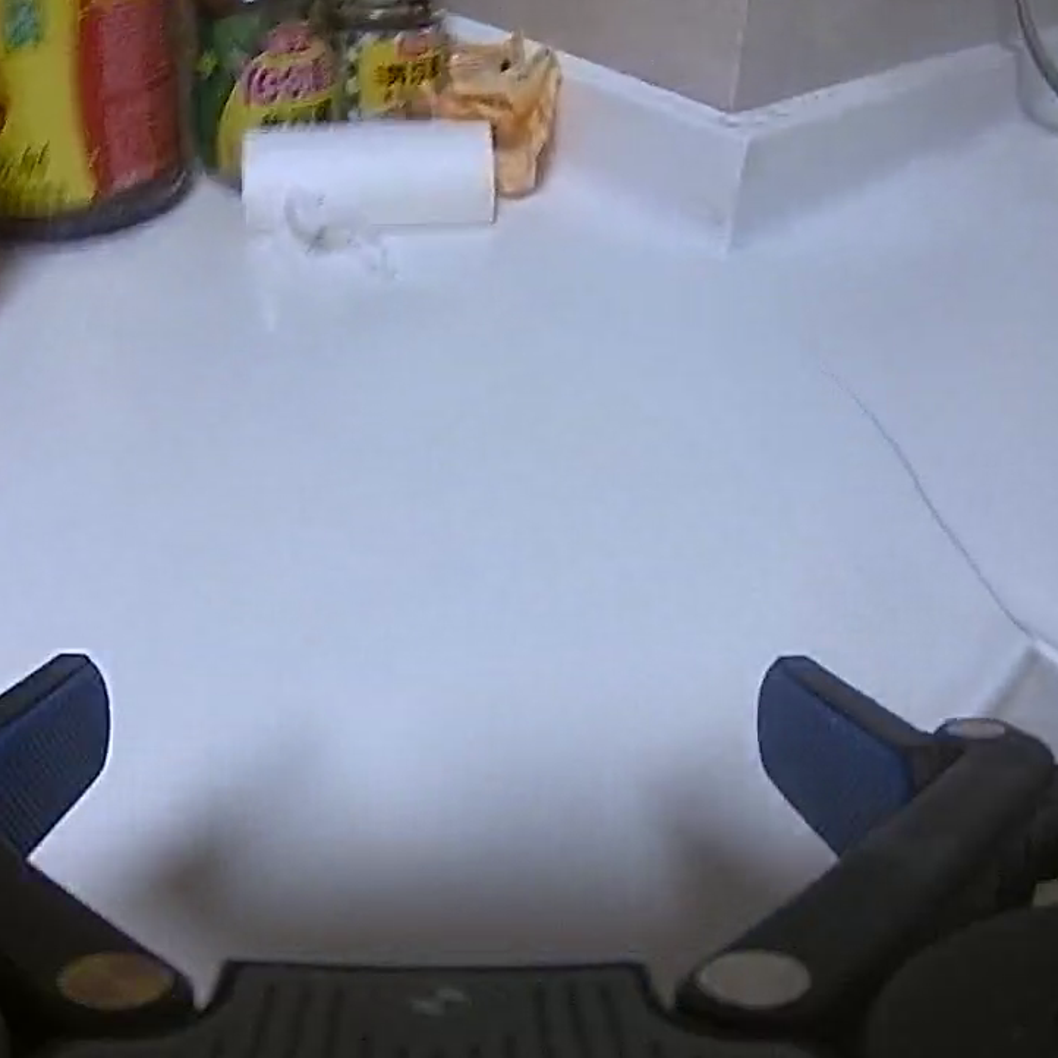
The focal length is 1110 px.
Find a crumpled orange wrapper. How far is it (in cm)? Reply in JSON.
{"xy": [510, 100], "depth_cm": 47.1}
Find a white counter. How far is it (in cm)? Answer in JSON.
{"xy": [466, 474], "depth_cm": 33.9}
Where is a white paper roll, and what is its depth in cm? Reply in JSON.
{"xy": [368, 176], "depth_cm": 45.0}
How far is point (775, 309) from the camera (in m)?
0.423
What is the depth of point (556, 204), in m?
0.494
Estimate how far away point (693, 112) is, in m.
0.452
